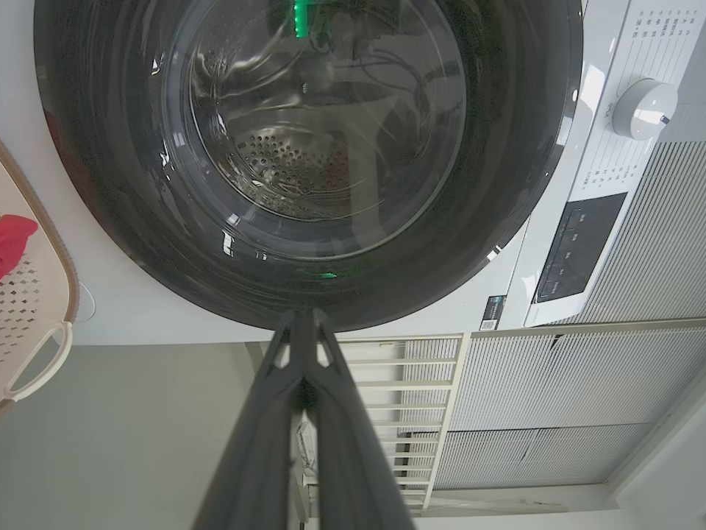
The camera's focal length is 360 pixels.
sensor-to-pixel (5,164) distance:
0.32 metres
deeper object, pixel (452,361) vs pixel (21,139):
Pixel (452,361)
line length pixel (182,33) to pixel (393,83):
0.20 metres
viewer distance to pixel (182,33):
0.31 metres
range pixel (21,139) to pixel (108,95):
0.13 metres
pixel (393,83) distance from lens:
0.34 metres
pixel (108,95) range from camera:
0.31 metres
